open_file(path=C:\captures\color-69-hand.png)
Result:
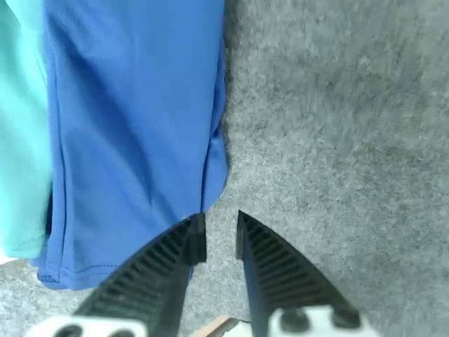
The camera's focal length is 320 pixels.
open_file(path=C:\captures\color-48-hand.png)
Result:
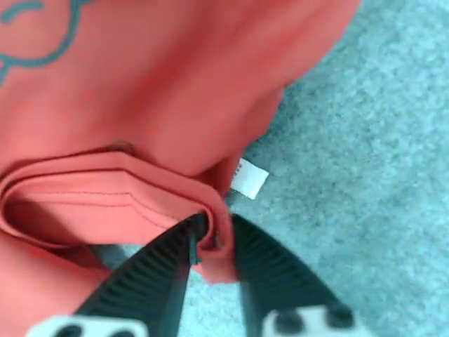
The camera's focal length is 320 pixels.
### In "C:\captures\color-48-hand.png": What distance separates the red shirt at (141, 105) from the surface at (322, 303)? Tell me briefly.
Around 8.8 cm, point to point.

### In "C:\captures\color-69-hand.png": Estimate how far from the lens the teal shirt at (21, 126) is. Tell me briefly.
14.5 cm, roughly.

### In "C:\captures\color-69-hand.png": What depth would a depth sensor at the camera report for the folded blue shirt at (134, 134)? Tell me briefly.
Somewhere near 16.9 cm.

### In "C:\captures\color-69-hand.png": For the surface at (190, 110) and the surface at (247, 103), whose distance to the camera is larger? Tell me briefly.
I'd go with the surface at (247, 103).

